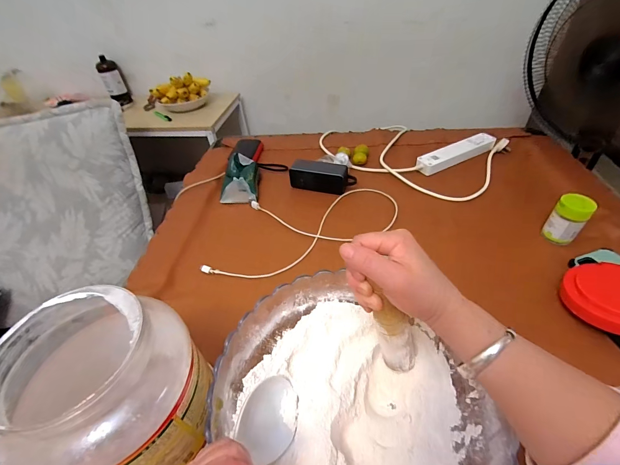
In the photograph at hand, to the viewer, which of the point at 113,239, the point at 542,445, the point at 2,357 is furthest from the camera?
the point at 113,239

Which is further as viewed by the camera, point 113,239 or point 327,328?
point 113,239

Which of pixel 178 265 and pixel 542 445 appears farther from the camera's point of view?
pixel 178 265

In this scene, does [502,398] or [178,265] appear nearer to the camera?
[502,398]

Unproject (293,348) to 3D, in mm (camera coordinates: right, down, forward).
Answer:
(-21, 150, 391)

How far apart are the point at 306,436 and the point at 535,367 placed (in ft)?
0.737

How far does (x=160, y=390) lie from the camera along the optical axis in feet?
0.834

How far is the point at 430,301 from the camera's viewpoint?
0.260 meters

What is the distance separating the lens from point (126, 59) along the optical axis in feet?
3.894

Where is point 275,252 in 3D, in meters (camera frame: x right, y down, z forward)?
(-0.070, 0.041, 0.615)

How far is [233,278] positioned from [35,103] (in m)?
1.292

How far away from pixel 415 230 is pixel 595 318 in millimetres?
286

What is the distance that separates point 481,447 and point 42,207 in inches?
44.60

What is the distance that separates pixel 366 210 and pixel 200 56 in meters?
1.050

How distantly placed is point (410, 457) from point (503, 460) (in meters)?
0.086

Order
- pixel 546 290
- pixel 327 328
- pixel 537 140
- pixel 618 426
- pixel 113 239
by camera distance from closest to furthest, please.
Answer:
pixel 618 426
pixel 327 328
pixel 546 290
pixel 537 140
pixel 113 239

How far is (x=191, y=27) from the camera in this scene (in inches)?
46.71

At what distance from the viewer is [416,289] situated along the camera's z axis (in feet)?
0.836

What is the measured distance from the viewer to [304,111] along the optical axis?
1.230 m

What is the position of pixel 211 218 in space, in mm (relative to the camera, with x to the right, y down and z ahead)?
(-210, -30, 648)

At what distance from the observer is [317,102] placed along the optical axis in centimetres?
122.4

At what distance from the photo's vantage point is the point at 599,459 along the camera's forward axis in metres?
0.193

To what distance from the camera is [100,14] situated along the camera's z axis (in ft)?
3.584
